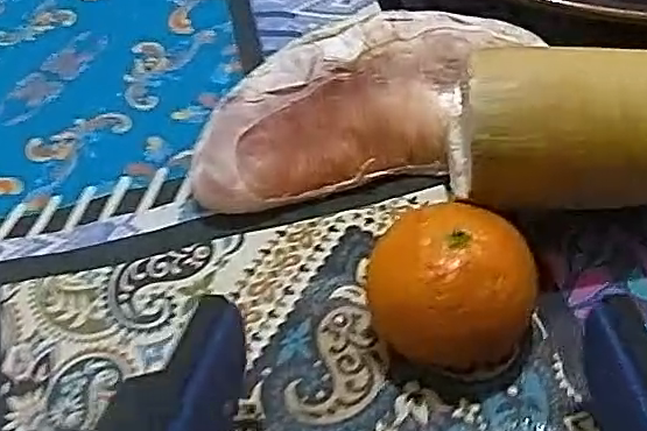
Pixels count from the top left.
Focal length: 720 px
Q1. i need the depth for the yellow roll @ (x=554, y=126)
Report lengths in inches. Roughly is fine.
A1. ~5 inches

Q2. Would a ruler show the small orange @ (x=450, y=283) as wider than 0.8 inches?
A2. Yep

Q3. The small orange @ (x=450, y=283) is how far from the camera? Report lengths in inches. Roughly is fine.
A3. ~5 inches

